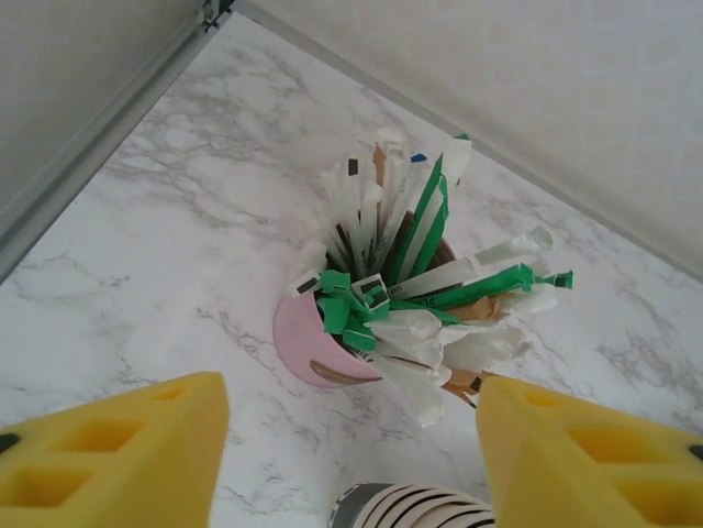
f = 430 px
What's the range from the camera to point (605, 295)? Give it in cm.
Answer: 52.1 centimetres
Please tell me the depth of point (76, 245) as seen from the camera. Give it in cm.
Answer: 36.5 centimetres
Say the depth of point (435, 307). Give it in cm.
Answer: 24.2 centimetres
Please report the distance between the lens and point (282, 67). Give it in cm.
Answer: 49.3 centimetres
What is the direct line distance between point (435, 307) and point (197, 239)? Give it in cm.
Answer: 25.0 centimetres
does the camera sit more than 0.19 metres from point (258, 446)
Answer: Yes
